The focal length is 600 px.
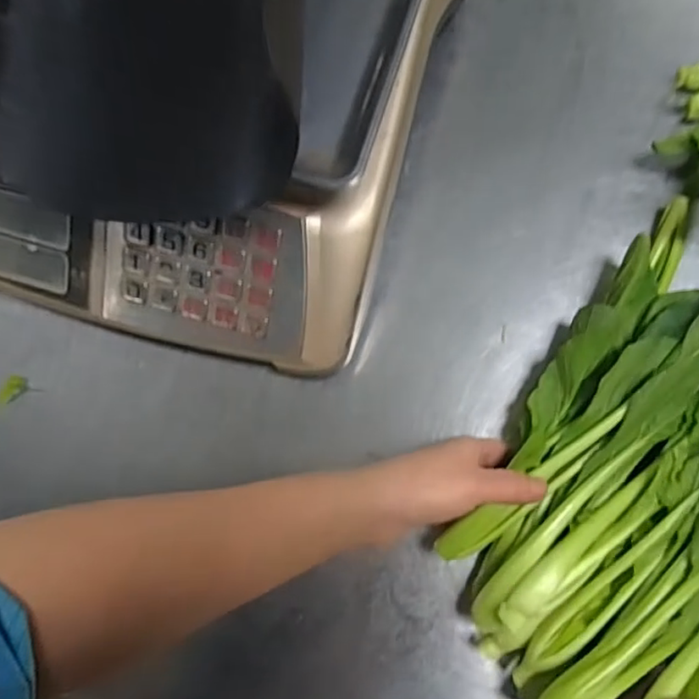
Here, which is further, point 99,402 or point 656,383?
point 99,402

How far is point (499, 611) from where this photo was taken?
33.9 centimetres

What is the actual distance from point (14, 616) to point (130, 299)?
0.240 m

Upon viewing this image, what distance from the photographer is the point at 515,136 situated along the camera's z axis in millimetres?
473

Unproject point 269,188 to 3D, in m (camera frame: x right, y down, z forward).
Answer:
(-0.039, -0.084, 0.341)

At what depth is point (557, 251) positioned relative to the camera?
0.444 meters

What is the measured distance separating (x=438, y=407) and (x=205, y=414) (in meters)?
0.169

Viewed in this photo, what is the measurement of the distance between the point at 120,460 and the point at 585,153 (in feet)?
1.359

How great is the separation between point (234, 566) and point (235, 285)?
19.0 centimetres

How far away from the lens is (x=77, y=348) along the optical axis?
1.589 ft

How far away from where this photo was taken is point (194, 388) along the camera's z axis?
18.23 inches

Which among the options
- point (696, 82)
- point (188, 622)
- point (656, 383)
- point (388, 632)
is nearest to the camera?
point (188, 622)

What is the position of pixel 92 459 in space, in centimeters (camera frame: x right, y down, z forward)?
(-17.7, 8.1, 46.4)

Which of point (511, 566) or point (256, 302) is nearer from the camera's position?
point (511, 566)

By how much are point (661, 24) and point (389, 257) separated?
29.4 centimetres

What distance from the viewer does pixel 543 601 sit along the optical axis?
0.331 meters

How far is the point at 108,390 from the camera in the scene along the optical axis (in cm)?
47.3

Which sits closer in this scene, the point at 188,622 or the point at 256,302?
the point at 188,622

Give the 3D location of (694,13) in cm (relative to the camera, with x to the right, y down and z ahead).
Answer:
(28.2, -27.2, 47.2)

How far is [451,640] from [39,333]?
370mm

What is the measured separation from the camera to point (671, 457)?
351 mm

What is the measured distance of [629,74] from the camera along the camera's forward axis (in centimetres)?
46.4

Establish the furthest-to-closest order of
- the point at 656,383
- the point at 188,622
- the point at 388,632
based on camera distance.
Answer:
the point at 388,632
the point at 656,383
the point at 188,622
